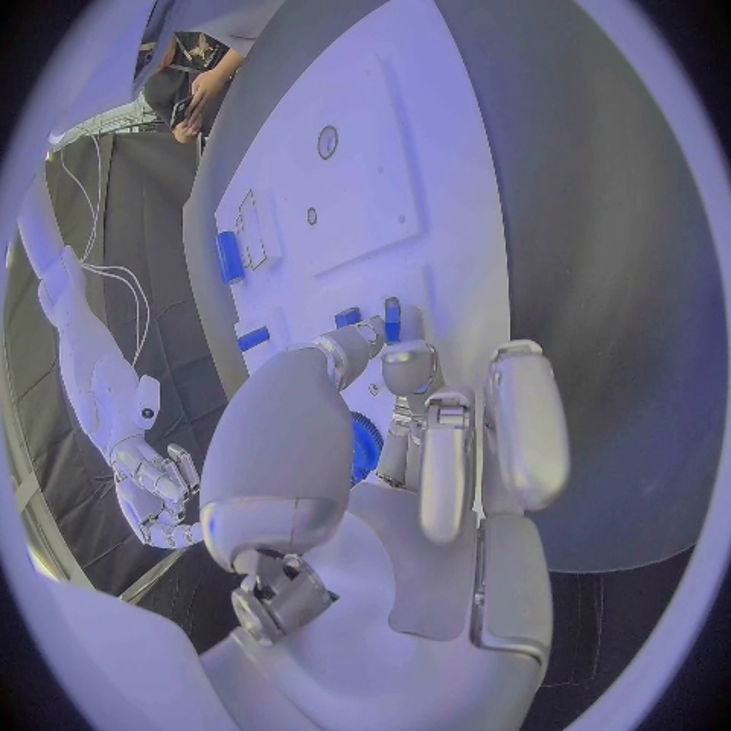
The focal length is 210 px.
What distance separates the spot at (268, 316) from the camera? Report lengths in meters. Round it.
0.25 meters
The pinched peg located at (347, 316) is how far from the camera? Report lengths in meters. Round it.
0.15 meters
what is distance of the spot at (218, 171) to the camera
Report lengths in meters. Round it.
0.25 meters
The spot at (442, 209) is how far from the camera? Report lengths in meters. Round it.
0.11 meters
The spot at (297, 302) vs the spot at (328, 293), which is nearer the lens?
the spot at (328, 293)
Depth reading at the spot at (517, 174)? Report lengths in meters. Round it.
0.09 meters
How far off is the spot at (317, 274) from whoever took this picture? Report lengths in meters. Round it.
0.18 meters
